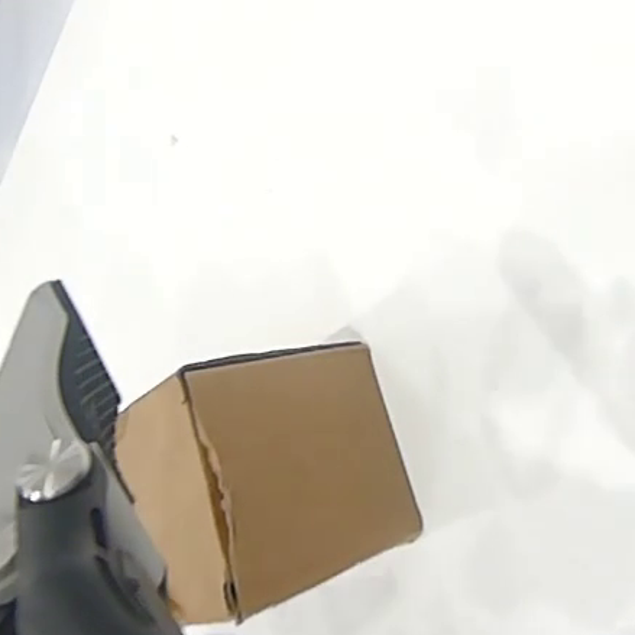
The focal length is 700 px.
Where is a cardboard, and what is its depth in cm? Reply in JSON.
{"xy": [263, 473], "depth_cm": 23.7}
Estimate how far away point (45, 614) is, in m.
0.067
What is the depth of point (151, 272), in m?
0.444
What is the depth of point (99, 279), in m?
0.511
